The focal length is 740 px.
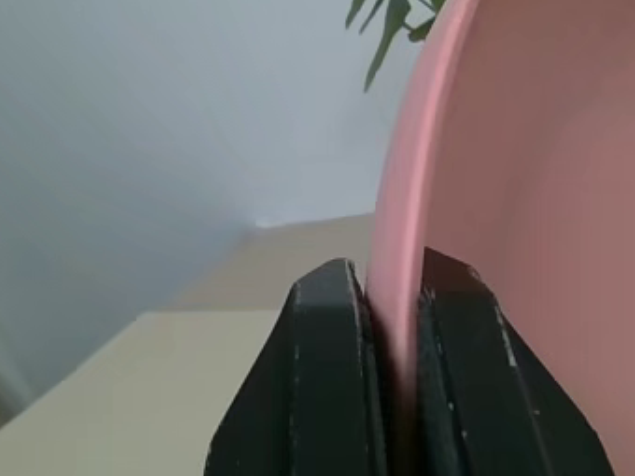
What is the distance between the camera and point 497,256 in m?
0.13

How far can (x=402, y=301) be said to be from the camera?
76 mm

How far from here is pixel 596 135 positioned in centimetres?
15.4

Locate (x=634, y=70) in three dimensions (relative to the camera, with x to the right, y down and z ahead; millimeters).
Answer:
(67, -36, 157)

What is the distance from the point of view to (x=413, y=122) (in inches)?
3.29

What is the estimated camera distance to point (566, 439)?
0.06 m

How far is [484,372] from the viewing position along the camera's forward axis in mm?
68

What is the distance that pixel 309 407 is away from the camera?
64 millimetres

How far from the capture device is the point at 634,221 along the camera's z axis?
16.0 centimetres

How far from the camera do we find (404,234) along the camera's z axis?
7.8 centimetres
